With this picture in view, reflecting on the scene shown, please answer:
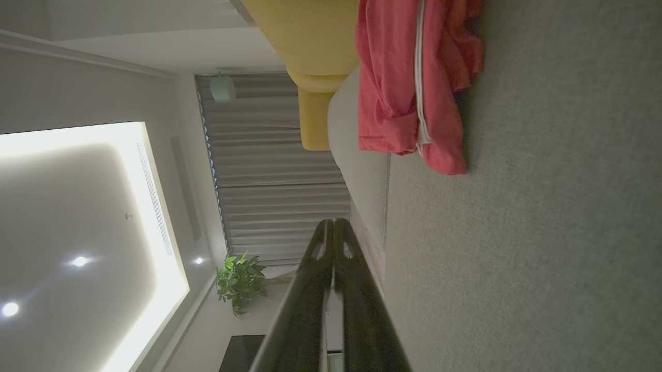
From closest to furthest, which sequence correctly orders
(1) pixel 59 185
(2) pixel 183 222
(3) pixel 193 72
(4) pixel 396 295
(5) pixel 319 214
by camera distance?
1. (4) pixel 396 295
2. (1) pixel 59 185
3. (3) pixel 193 72
4. (2) pixel 183 222
5. (5) pixel 319 214

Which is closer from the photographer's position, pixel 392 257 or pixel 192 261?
pixel 392 257

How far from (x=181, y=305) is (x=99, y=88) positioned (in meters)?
2.645

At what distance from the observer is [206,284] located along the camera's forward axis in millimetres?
4014

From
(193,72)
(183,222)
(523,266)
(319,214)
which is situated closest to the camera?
(523,266)

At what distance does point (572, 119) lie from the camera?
11.1 cm

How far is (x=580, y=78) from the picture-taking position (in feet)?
0.346

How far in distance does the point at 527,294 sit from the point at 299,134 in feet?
11.981

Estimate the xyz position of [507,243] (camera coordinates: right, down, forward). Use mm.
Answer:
(106, 22, 152)

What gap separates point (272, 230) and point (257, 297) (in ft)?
3.424

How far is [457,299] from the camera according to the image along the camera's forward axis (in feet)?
0.673

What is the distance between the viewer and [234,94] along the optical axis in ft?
9.805

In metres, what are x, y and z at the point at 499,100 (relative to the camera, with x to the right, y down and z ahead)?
(0.102, -0.064, 0.152)

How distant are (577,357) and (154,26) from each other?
215.1 cm

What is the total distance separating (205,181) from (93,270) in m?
1.800

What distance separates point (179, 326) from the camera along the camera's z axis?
318.6cm

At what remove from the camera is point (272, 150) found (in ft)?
11.963

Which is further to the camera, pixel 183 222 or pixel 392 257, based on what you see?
pixel 183 222

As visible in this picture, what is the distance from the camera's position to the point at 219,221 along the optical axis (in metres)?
3.939

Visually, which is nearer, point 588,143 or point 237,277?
point 588,143

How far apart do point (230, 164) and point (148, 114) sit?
3.825 feet

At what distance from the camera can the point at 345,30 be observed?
23.84 inches

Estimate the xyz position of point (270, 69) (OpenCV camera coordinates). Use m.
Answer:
(-0.752, -1.678, 3.096)
